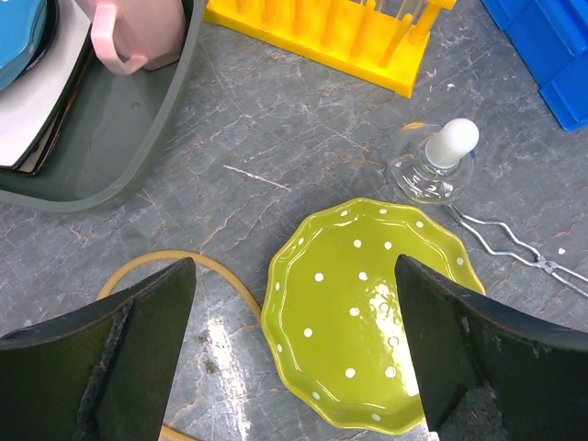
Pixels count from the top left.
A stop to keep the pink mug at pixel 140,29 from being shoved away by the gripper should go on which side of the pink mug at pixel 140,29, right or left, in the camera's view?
left
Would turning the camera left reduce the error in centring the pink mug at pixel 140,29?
yes
